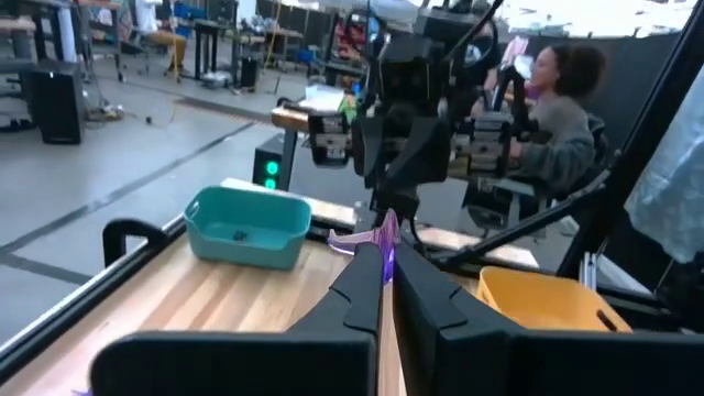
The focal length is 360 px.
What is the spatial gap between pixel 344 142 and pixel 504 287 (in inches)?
16.06

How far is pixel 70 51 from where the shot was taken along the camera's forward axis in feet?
11.324

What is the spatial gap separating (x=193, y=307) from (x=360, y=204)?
1.591ft

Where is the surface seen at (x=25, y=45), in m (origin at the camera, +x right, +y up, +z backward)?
(-2.868, 1.356, -3.085)

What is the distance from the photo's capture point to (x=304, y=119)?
1680 millimetres

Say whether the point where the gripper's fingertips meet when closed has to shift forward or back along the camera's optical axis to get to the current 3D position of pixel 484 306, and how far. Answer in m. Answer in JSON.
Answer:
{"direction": "back", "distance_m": 0.043}

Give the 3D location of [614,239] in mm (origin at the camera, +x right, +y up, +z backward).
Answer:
(1989, -294, -2694)

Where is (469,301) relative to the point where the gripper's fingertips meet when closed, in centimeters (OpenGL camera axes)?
(1.2, 0.0, 4.2)

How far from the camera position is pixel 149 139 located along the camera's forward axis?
11.055ft

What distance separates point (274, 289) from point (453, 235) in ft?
1.526

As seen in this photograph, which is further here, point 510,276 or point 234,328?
point 510,276

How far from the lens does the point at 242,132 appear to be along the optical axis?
4056mm

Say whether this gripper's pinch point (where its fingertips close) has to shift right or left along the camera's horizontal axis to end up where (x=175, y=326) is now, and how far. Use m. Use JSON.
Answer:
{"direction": "left", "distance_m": 0.244}

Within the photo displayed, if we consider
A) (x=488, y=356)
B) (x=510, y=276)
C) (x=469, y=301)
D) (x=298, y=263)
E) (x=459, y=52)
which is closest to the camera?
(x=488, y=356)

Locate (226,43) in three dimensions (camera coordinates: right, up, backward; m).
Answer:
(-1.908, 2.344, -5.271)

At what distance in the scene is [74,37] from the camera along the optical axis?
3.495 metres

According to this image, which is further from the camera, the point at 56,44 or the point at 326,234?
the point at 56,44

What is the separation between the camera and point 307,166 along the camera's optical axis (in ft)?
5.689

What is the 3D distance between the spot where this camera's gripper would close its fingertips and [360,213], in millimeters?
715

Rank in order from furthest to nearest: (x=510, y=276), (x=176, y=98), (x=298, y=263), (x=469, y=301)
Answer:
(x=176, y=98)
(x=298, y=263)
(x=510, y=276)
(x=469, y=301)

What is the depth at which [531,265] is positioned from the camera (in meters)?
0.774

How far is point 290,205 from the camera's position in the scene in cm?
68.9

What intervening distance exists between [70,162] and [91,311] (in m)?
2.889

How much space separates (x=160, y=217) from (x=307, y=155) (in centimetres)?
116.3

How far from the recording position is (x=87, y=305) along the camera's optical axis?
0.452m

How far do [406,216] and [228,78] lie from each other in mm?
5395

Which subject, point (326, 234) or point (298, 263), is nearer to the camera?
point (298, 263)
